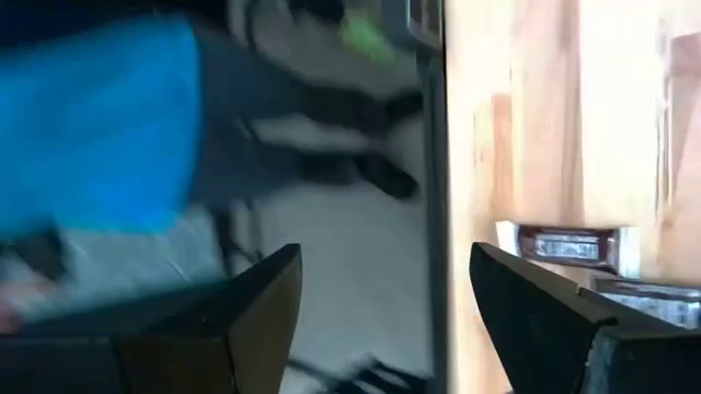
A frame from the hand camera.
In this image, is the loose bars at <570, 245> less than 43 cm from the tips of the fingers? Answer yes or no.
Yes
